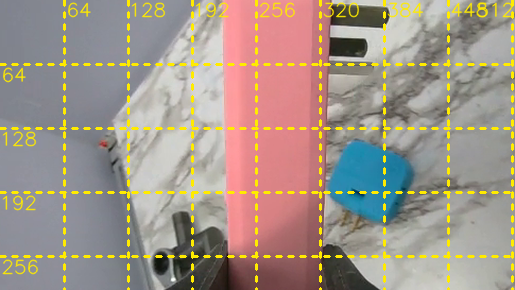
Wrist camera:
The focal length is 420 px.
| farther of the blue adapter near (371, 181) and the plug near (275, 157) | The blue adapter |
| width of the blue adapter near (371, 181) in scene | 2.6 in |
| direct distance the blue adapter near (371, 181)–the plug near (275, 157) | 9.0 in |
